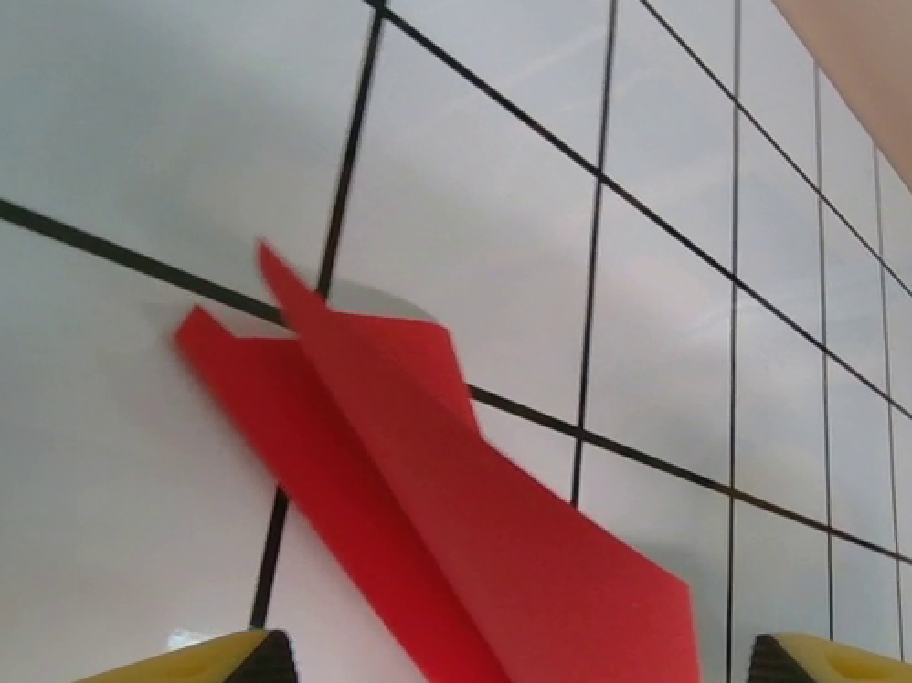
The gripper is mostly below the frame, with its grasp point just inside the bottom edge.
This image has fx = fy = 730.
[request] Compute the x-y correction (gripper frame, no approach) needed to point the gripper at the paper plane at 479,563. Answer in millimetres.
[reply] left 8, then down 23
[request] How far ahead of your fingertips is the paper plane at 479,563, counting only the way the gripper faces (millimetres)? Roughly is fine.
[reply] 49
